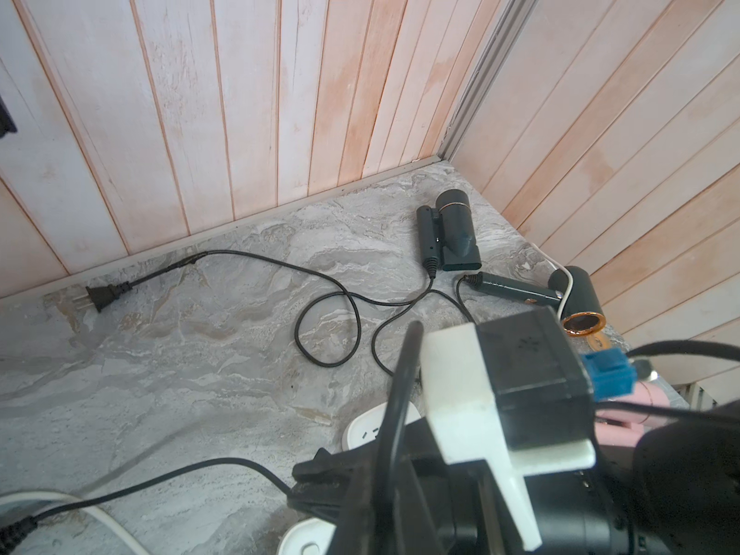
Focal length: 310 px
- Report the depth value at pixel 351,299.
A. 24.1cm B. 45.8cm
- B. 45.8cm
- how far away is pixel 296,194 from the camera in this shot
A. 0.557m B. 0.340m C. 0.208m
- A. 0.557m
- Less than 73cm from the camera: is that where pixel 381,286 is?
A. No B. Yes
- B. Yes
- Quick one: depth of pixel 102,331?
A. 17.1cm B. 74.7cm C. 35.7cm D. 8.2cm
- C. 35.7cm
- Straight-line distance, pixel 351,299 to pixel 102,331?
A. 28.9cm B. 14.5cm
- A. 28.9cm
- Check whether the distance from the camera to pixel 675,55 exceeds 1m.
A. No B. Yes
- A. No
